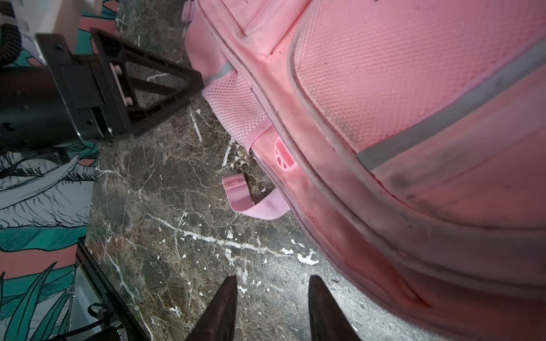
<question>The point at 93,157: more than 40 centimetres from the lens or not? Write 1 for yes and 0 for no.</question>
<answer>1</answer>
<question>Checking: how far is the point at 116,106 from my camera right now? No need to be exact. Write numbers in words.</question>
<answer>fourteen centimetres</answer>
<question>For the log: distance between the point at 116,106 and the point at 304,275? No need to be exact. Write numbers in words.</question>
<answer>twenty centimetres</answer>
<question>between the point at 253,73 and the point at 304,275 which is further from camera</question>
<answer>the point at 304,275</answer>
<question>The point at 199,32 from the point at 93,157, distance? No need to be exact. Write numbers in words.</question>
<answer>forty-nine centimetres</answer>
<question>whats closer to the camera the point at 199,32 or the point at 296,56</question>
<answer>the point at 296,56</answer>
